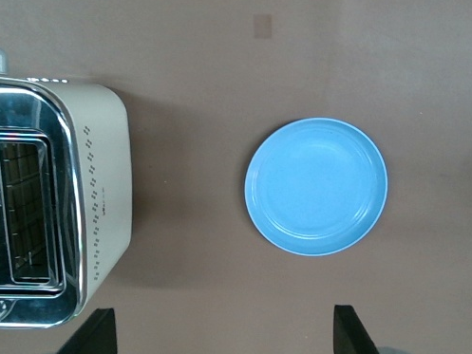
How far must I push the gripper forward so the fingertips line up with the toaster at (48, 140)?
approx. 17.0 centimeters
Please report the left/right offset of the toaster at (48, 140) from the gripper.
17.1 centimeters left
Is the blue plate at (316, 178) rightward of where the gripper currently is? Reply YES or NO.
YES
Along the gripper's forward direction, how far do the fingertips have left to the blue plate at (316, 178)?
approx. 36.2 centimeters
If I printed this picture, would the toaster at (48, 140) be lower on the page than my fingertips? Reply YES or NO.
NO
